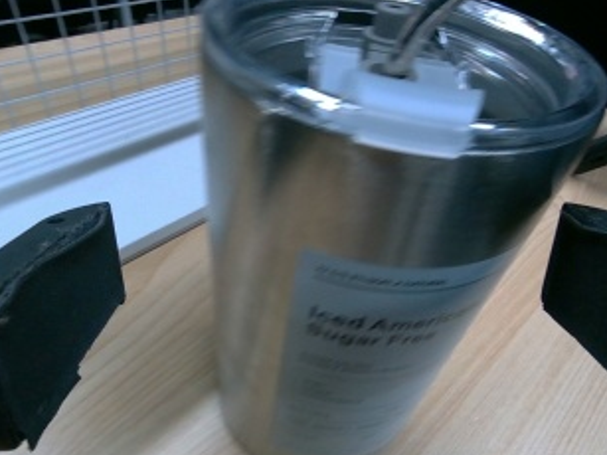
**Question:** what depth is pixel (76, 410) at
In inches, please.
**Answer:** 7.4

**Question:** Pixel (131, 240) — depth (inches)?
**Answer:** 9.7

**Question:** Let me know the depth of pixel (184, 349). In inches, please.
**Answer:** 8.5

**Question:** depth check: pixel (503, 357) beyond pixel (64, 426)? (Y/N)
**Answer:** Y

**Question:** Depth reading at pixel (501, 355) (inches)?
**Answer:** 9.2

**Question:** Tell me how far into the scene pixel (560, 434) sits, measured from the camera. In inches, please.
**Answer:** 8.0

